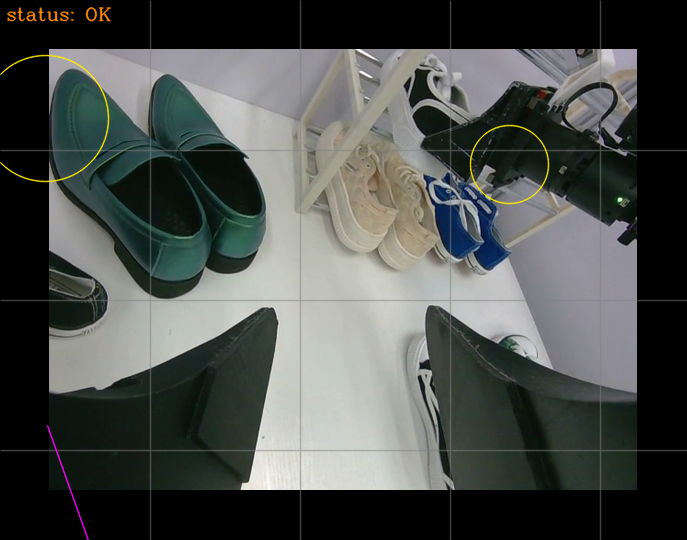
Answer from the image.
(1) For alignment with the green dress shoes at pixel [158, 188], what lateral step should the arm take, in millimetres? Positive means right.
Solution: -204
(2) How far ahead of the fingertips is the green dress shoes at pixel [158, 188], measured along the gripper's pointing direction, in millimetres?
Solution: 227
